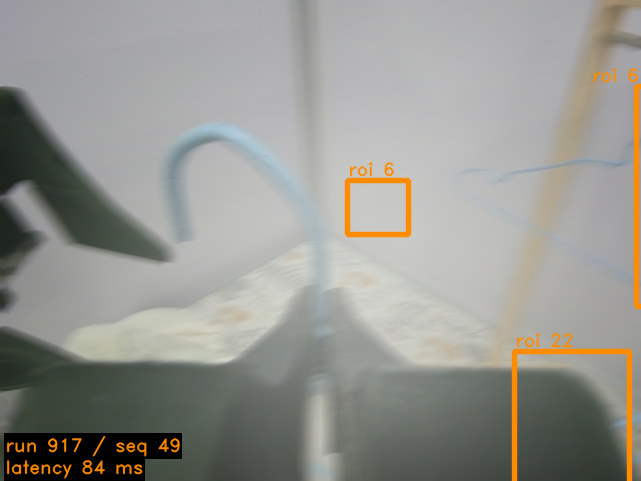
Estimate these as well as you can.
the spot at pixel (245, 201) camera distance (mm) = 954
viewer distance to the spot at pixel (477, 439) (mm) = 30
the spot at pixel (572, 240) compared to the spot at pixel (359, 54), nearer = spot at pixel (572, 240)
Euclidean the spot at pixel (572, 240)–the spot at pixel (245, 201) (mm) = 684
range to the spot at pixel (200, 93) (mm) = 769
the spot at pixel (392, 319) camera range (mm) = 842
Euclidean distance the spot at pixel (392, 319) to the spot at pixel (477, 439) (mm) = 836
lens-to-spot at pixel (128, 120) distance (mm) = 698
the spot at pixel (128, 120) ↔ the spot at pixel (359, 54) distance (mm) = 465
